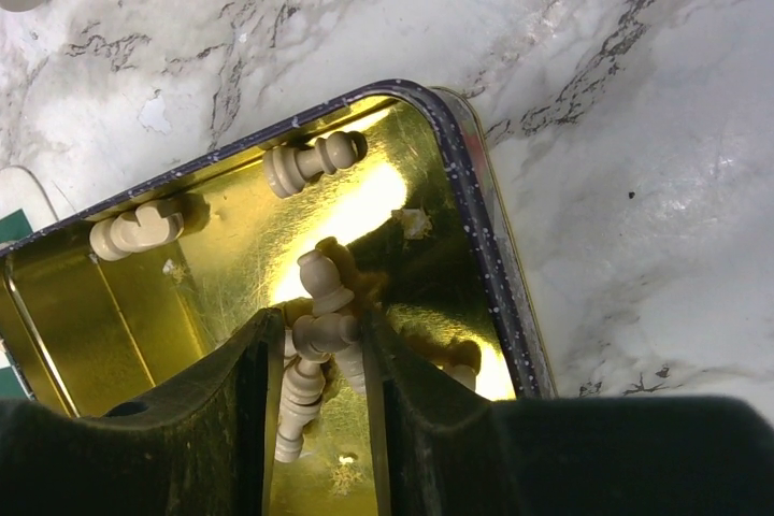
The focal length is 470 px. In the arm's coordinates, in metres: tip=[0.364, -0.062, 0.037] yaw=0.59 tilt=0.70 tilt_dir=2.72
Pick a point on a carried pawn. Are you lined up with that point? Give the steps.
Carried pawn: at (292, 166)
Where the gripper would land if lowered vertically: (323, 317)
Error right in the picture ≈ -0.010 m
Error up in the picture ≈ 0.048 m
Picture right, in the arm's axes = (cos(yaw), sin(yaw)) = (cos(0.59), sin(0.59)) = (0.831, 0.556)
Picture up, in the arm's axes = (-sin(yaw), cos(yaw)) = (-0.556, 0.831)
Move = error right * picture right + error up * picture up = -0.010 * (0.831, 0.556) + 0.048 * (-0.556, 0.831) = (-0.035, 0.034) m
Target = tip + move = (0.364, -0.062) + (-0.035, 0.034) = (0.329, -0.028) m
Distance to move = sqrt((-0.035)^2 + 0.034^2) = 0.049 m
Lined up (within 0.02 m)? 0.049 >= 0.02, so no
